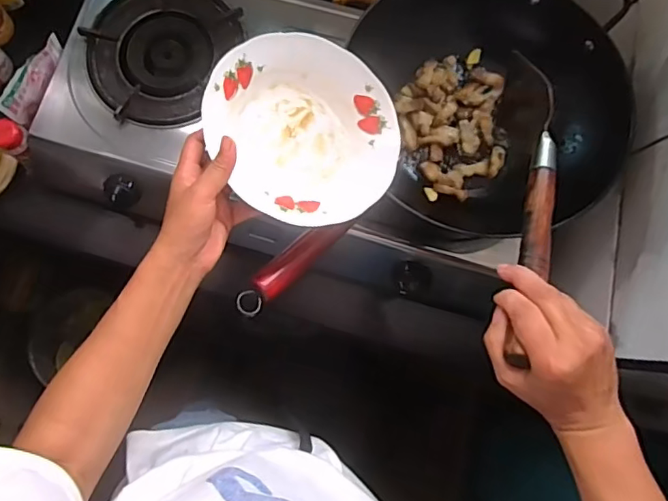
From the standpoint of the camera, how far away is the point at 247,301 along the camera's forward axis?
55.1 centimetres

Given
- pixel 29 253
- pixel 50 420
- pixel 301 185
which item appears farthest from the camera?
pixel 29 253

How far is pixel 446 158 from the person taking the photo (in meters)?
0.734

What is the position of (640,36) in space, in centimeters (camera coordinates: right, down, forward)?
(40.0, -28.8, 75.9)

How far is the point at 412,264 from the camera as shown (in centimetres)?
77.5

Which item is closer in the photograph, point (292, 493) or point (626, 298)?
point (292, 493)

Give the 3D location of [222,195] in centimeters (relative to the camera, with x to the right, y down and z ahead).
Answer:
(-11.0, -5.4, 51.3)

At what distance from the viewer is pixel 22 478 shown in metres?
0.357

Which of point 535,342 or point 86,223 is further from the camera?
point 86,223

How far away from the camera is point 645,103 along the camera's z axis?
28.59 inches

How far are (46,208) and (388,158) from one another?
3.229 ft

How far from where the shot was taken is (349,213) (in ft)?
1.681

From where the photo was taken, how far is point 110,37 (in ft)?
2.403

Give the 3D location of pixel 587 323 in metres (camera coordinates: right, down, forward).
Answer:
(0.189, 0.052, 0.457)

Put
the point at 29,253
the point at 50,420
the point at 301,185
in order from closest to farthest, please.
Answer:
the point at 50,420
the point at 301,185
the point at 29,253

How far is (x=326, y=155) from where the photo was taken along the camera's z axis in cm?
55.6

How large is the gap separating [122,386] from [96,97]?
1.516 ft

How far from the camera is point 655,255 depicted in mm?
653

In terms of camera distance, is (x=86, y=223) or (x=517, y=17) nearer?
(x=517, y=17)

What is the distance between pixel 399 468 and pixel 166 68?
3.729 feet

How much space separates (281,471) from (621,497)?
24.5 centimetres

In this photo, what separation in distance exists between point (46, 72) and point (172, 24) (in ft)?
0.654

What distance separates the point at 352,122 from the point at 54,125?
0.451 metres
